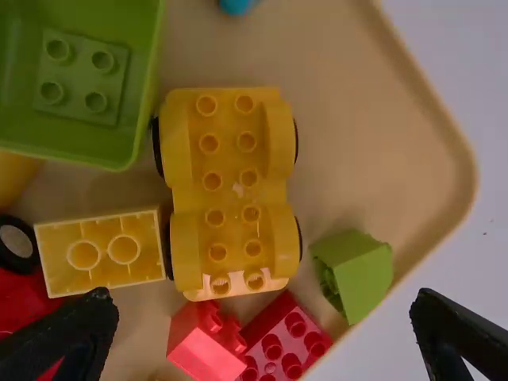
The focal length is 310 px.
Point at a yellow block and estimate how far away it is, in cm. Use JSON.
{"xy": [104, 252], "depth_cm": 13.4}
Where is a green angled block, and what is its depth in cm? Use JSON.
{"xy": [357, 275], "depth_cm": 14.8}
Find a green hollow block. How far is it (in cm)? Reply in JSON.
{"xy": [83, 80], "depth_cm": 12.4}
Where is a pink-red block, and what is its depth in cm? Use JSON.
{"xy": [204, 341], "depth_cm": 13.6}
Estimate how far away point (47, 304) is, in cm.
13.2
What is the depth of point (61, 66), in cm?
12.3
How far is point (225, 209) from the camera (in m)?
0.140
